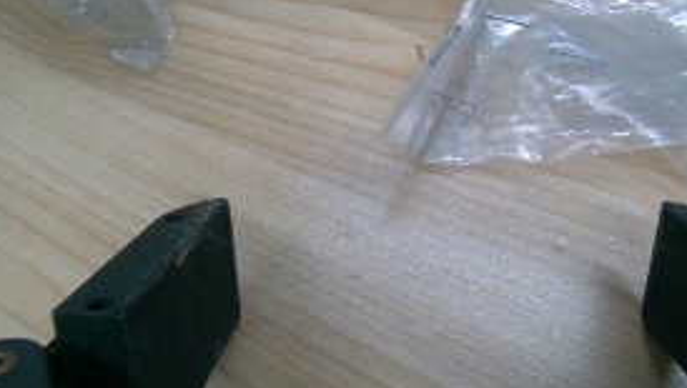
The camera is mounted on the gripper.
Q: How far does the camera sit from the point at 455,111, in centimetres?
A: roughly 12.4 centimetres
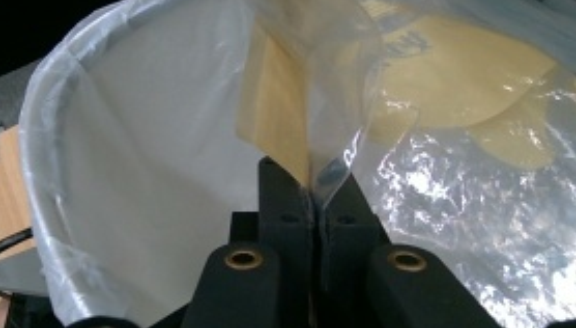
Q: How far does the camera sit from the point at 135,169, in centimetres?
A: roughly 24.0 centimetres
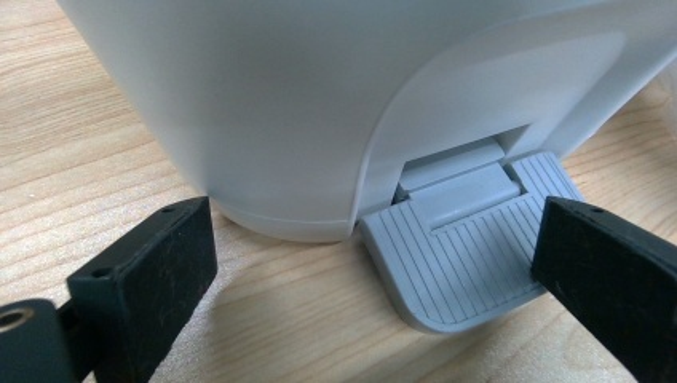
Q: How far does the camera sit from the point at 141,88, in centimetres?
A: roughly 6.4 centimetres
